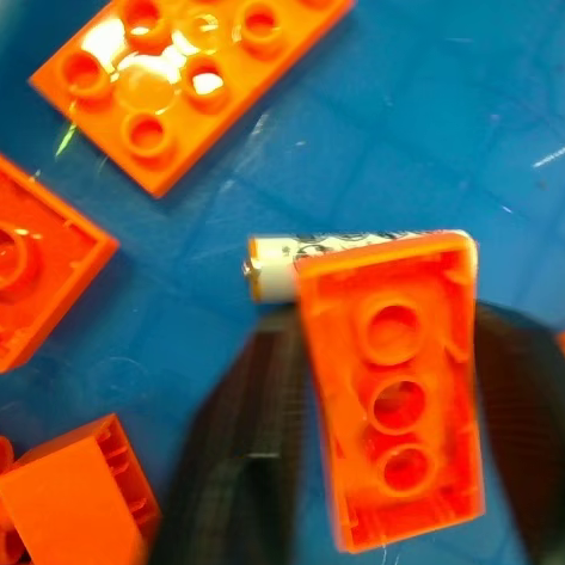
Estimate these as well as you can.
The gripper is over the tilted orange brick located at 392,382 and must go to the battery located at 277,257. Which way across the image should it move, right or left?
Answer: Left
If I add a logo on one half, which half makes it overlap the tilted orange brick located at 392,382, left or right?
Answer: Right
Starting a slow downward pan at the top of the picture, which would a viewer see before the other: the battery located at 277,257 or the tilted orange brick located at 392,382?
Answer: The battery
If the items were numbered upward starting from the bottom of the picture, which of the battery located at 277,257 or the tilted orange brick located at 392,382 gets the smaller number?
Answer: The tilted orange brick
